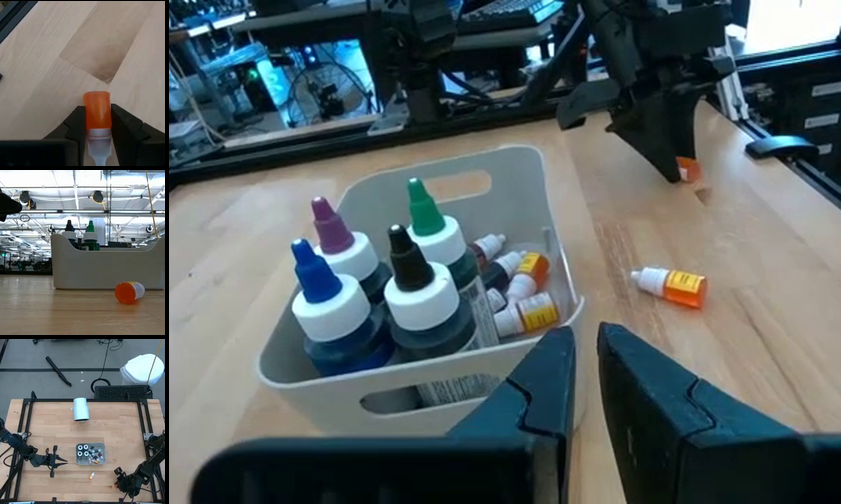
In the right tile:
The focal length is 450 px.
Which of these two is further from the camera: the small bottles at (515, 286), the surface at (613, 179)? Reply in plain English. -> Looks like the surface at (613, 179).
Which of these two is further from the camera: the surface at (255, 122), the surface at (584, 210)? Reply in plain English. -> Looks like the surface at (255, 122).
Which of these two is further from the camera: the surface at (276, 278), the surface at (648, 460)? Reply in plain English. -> Looks like the surface at (276, 278).
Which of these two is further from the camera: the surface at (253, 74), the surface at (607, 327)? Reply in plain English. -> Looks like the surface at (253, 74).
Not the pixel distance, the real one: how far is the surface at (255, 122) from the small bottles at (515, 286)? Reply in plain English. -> Estimated: 170.6 in.
